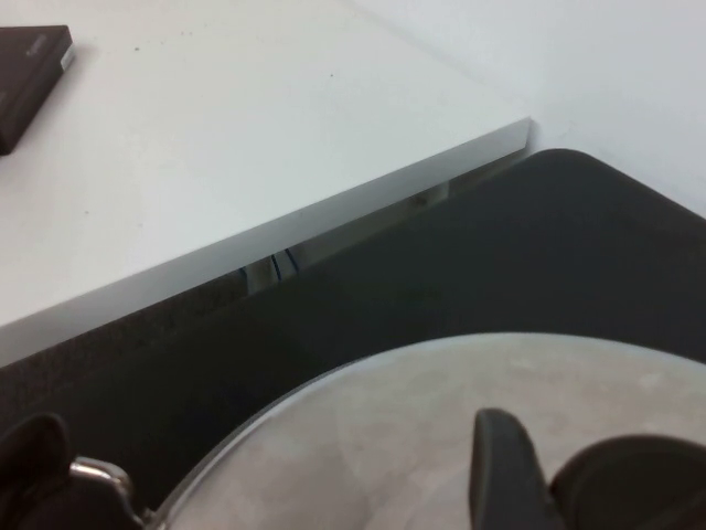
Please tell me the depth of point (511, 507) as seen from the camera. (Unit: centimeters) approximately 8.4 centimeters
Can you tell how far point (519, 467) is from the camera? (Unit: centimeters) approximately 9.3 centimeters
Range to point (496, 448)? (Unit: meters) approximately 0.099 meters
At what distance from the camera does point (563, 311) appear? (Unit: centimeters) approximately 34.8 centimeters
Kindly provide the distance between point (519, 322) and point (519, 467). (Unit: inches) approximately 10.1 inches
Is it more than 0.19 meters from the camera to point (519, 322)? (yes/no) yes
